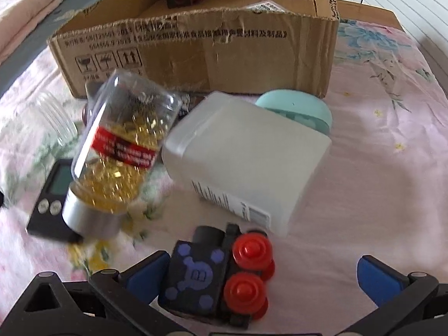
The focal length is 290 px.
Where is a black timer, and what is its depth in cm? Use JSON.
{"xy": [45, 222], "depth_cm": 15.9}
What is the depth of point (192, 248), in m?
0.12
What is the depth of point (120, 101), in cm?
12.7
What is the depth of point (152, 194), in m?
0.18
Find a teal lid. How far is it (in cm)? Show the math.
Pixel: (300, 107)
Endpoints: (266, 92), (332, 120)
Span in pixels = √((332 − 266)² + (120 − 92)²) = 72 px
Physical span ≈ 5.4 cm
Distance = focal length × physical span ÷ span in pixels = 290 × 5.4 ÷ 72 = 21.8 cm
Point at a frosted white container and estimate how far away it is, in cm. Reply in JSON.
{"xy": [246, 158], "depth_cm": 15.1}
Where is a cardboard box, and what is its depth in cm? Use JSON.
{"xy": [209, 45], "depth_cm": 19.3}
